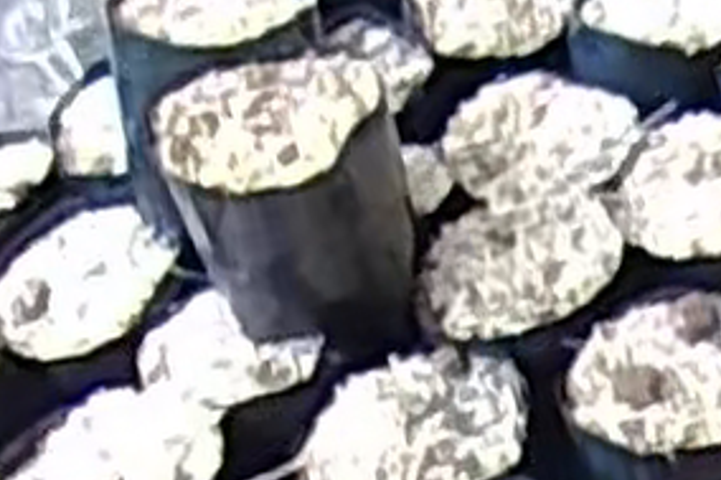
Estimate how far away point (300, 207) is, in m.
0.757
